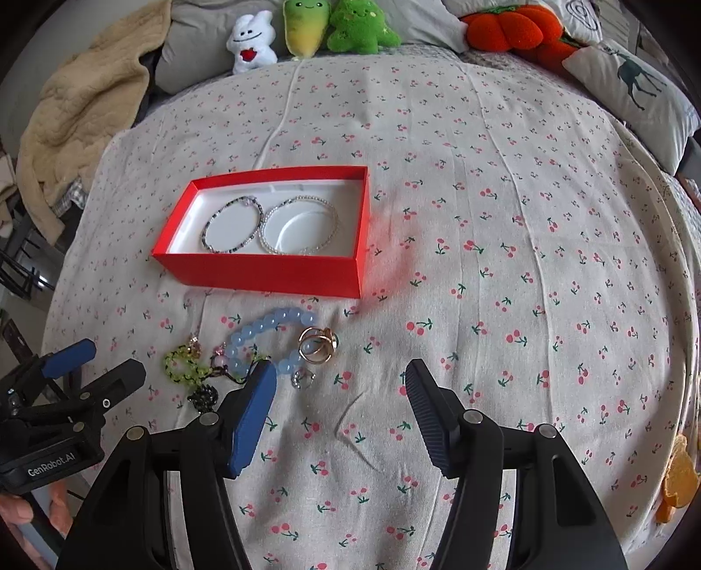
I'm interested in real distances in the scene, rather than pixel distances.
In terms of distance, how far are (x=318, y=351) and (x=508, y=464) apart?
15.5cm

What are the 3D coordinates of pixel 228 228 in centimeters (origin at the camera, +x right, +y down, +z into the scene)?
(-10.2, -6.0, 22.0)

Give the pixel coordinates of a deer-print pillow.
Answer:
[635,91]

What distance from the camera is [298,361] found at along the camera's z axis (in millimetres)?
199

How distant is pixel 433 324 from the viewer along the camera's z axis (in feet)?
0.62

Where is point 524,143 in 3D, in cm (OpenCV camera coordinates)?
(25.2, -21.1, 26.5)

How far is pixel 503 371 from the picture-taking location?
16.8cm

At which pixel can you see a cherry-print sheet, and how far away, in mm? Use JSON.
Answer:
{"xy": [482, 219], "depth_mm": 226}

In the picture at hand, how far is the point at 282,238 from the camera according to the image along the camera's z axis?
210mm

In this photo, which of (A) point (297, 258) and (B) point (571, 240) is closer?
(A) point (297, 258)

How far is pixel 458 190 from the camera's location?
0.799 feet

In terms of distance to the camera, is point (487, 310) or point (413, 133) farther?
point (413, 133)

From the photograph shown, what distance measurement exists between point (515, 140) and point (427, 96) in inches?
5.72

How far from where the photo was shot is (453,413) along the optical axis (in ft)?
0.25

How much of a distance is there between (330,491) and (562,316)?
0.745ft

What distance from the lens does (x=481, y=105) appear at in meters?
0.29

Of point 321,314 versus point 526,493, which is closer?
point 526,493

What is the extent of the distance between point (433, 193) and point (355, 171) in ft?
0.30

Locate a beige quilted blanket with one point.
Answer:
(83,114)

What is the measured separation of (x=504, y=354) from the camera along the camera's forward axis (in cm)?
17.2
